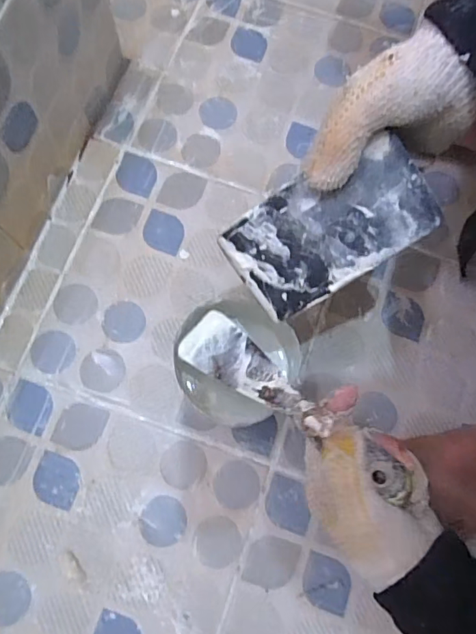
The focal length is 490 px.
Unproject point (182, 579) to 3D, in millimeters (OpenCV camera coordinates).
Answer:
(-47, 222, 419)

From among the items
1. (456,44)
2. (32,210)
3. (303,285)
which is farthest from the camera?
(32,210)

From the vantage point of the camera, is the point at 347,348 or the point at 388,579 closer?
the point at 388,579

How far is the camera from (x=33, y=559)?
415 millimetres

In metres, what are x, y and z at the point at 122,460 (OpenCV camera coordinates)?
(-0.104, 0.129, 0.444)

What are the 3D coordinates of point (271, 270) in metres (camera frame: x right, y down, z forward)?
(0.023, -0.032, 0.342)

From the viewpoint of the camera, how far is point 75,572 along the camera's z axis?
1.360ft

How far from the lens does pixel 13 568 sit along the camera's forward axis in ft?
1.358

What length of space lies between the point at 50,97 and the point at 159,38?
194mm

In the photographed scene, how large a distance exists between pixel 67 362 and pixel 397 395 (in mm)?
309

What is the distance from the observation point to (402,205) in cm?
30.9

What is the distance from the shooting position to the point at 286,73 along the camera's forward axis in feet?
1.820

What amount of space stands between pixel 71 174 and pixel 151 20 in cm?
21.2

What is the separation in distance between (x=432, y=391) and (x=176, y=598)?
0.959ft

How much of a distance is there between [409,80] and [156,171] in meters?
0.301

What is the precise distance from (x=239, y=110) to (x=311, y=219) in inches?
10.74

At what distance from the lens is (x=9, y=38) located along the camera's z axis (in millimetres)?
347

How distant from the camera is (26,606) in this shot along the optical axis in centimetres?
40.7

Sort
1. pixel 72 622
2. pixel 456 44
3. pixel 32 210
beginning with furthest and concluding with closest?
pixel 32 210 > pixel 72 622 > pixel 456 44

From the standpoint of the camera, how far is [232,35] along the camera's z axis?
565 millimetres

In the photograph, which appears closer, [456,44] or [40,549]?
[456,44]

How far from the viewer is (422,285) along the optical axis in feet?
1.603

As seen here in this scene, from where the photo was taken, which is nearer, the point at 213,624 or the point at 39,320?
the point at 213,624
